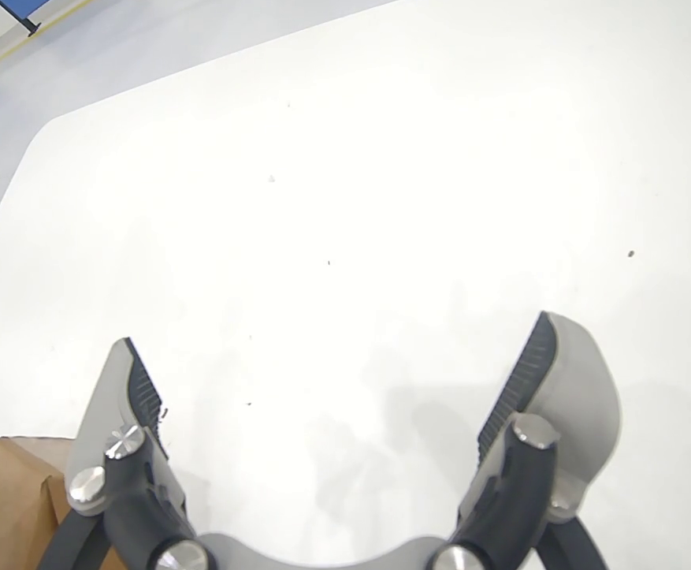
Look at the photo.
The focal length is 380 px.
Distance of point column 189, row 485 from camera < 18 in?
yes

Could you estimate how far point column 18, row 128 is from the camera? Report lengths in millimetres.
approximately 2475 mm

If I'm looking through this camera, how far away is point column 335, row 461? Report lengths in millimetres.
approximately 209 mm

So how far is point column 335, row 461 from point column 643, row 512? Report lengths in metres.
approximately 0.14 m

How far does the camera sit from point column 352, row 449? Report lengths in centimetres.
approximately 21 cm

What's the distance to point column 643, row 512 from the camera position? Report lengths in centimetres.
approximately 16 cm

